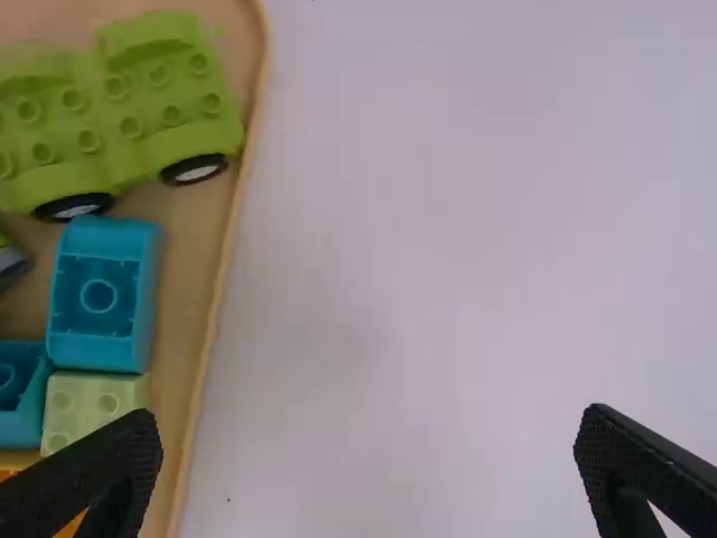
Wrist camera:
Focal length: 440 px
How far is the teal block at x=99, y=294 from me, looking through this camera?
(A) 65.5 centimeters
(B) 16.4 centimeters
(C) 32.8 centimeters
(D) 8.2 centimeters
(B)
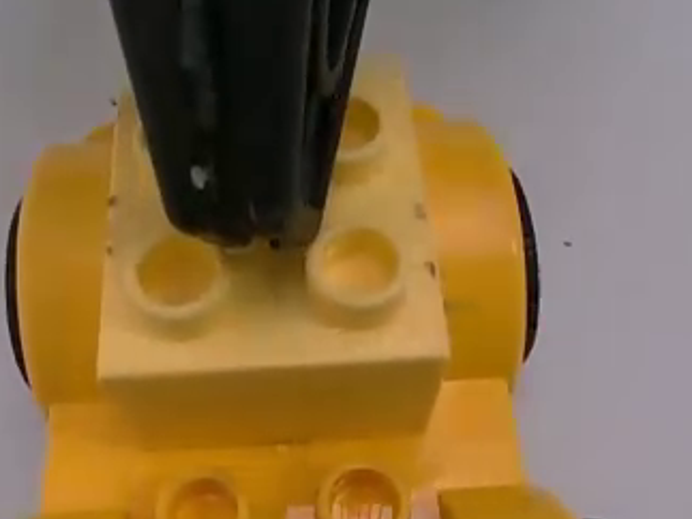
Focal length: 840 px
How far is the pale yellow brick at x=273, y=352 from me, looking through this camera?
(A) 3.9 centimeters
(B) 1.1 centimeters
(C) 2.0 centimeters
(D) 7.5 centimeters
(D)
